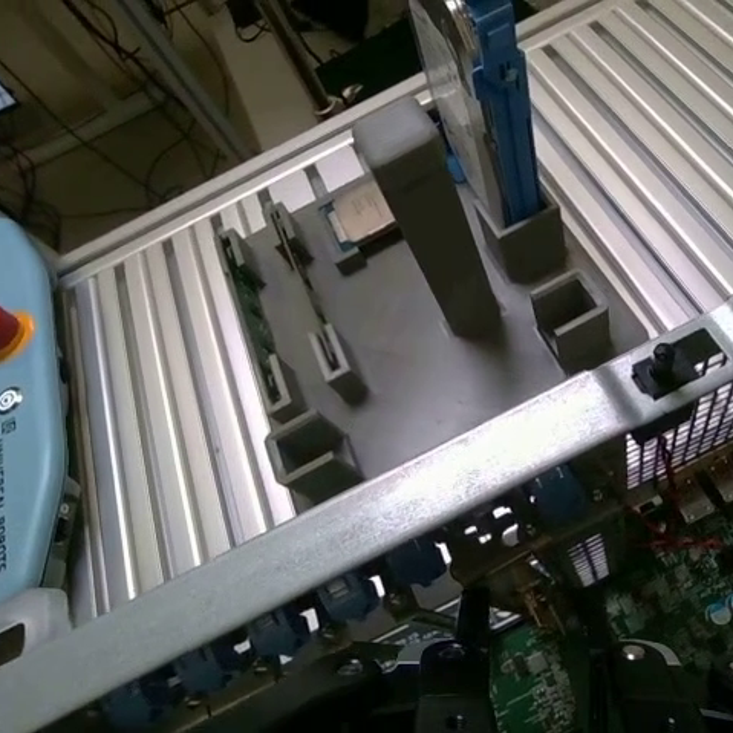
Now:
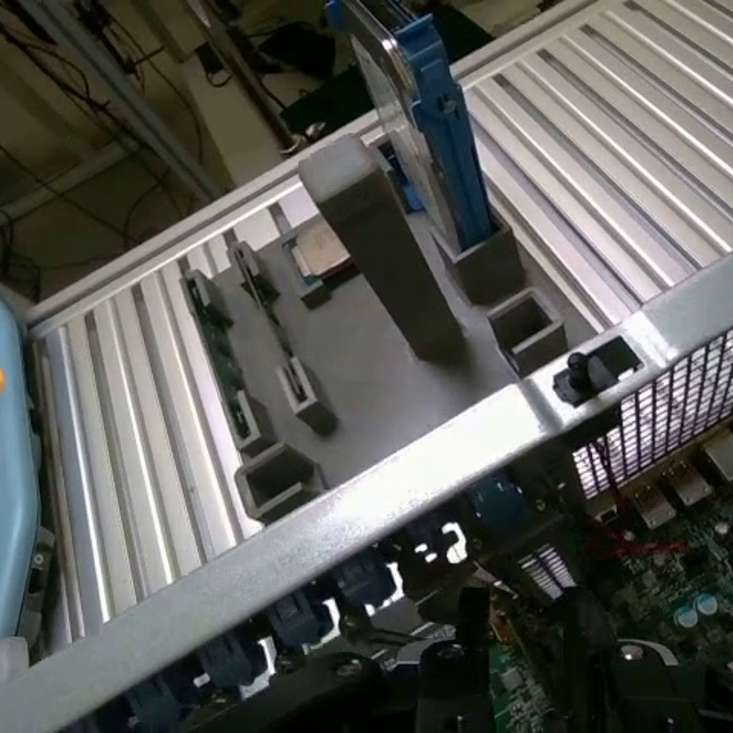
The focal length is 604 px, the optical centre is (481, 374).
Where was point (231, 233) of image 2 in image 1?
[266, 193]
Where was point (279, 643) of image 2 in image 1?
[323, 616]
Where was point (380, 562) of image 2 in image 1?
[431, 542]
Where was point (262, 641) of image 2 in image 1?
[305, 613]
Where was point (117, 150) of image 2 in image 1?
[143, 101]
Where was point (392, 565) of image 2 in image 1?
[441, 545]
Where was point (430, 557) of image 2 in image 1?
[484, 539]
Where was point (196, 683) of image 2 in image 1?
[237, 649]
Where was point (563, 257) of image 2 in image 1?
[607, 240]
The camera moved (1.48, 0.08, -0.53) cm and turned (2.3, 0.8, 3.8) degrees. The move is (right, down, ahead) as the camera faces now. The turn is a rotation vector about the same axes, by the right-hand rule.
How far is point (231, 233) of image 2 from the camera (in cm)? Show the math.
Same point in image 1: (266, 193)
Lens distortion: small
Corrected for the turn = (266, 193) rotated by (-2.3, -0.8, -3.8) degrees = (248, 233)
Parallax in x = 248 - 231 = 17 px
Pixels from centre = 248 - 481 = -233 px
Depth = (focal length × move right - pixels from centre × move ahead) / parallax = (604 × 1.48 - (-233) × (-0.53)) / 17 = (893.92 - 123.49) / 17 = 770.43 / 17 = 45.3 cm
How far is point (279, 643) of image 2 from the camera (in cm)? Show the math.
Same point in image 1: (323, 616)
Lens distortion: small
Corrected for the turn = (323, 616) rotated by (-2.3, -0.8, -3.8) degrees = (329, 656)
Parallax in x = 329 - 279 = 50 px
Pixels from centre = 329 - 481 = -152 px
Depth = (focal length × move right - pixels from centre × move ahead) / parallax = (604 × 1.48 - (-152) × (-0.53)) / 50 = (893.92 - 80.56) / 50 = 813.36 / 50 = 16.3 cm
